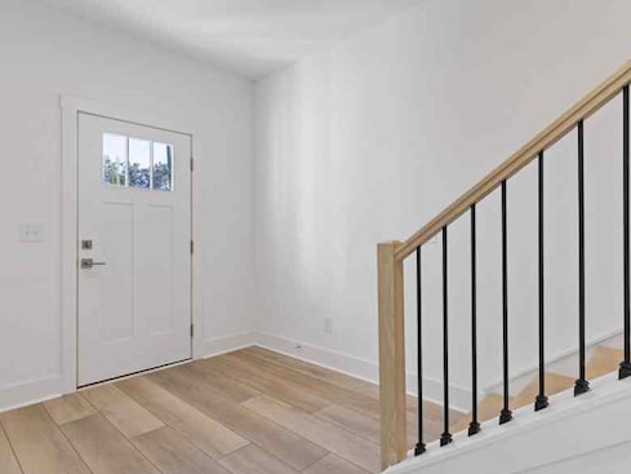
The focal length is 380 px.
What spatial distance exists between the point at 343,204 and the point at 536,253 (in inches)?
55.9

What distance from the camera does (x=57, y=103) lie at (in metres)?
2.62

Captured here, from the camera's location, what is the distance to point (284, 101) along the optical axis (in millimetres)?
3575

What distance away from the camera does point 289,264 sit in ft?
11.7

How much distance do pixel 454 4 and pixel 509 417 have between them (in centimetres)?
243

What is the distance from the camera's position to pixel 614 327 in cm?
196

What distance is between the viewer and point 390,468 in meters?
1.53

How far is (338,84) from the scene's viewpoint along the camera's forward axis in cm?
313

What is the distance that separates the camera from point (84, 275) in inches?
109

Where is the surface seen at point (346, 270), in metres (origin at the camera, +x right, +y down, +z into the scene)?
(0.25, 0.27, 3.11)

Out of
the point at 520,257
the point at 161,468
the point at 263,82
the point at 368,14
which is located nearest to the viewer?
the point at 161,468

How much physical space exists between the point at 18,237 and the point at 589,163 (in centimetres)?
343

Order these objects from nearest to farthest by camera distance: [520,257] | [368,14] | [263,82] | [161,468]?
[161,468]
[520,257]
[368,14]
[263,82]

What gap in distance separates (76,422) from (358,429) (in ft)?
5.48

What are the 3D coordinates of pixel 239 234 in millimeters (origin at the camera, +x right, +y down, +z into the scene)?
(-767, -29, 3785)

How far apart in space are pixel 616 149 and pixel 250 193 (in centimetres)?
292

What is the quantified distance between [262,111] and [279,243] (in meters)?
1.34

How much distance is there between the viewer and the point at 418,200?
2649 mm

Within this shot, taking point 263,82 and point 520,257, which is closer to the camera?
point 520,257

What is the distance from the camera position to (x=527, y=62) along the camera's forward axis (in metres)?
2.18

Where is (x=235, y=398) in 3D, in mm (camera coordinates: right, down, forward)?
(-552, 1101, 2614)

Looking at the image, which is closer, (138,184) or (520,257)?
(520,257)

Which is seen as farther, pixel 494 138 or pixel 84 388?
pixel 84 388
